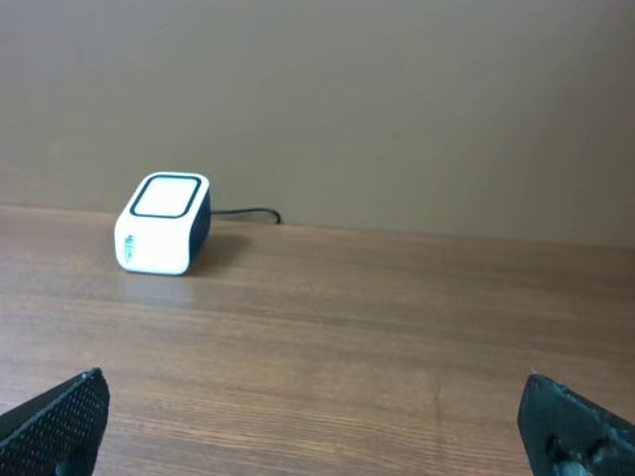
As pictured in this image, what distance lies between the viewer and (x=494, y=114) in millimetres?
550

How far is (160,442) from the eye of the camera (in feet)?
0.97

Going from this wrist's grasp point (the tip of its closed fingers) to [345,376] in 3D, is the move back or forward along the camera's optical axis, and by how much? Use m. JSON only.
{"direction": "forward", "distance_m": 0.267}

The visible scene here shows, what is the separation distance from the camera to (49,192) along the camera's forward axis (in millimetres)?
664

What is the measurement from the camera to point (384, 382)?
0.36 meters

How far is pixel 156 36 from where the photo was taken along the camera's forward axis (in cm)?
54.9

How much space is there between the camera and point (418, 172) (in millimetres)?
593

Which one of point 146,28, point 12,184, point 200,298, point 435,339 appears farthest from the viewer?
point 12,184

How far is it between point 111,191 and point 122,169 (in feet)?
0.14

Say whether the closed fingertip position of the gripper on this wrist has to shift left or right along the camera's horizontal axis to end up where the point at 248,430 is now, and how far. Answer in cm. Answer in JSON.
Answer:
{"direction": "left", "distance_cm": 4.9}

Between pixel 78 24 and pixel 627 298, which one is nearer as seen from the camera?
pixel 627 298

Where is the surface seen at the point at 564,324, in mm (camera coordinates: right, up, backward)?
(253, -89, -439)

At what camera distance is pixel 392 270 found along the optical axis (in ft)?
1.73

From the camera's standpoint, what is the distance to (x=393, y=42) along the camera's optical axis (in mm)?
525

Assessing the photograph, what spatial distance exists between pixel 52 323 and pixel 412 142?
0.47 meters

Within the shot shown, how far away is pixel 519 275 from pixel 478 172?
0.492ft

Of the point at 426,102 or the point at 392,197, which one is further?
the point at 392,197

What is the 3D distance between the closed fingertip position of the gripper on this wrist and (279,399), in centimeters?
26.0

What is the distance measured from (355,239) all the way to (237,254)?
164 millimetres

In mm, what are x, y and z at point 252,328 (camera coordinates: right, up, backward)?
(-63, -88, -415)

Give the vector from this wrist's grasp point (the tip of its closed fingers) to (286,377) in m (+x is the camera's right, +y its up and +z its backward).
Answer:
(-0.025, -0.082, -0.263)

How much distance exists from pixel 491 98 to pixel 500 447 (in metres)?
0.41

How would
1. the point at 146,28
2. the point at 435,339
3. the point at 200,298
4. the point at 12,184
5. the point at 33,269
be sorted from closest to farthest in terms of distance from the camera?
the point at 435,339, the point at 200,298, the point at 33,269, the point at 146,28, the point at 12,184

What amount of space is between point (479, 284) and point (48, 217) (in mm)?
619

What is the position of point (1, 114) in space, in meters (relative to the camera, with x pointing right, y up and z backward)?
(-0.460, 0.180, -0.615)

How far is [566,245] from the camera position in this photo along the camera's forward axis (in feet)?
2.00

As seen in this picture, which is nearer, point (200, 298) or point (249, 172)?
point (200, 298)
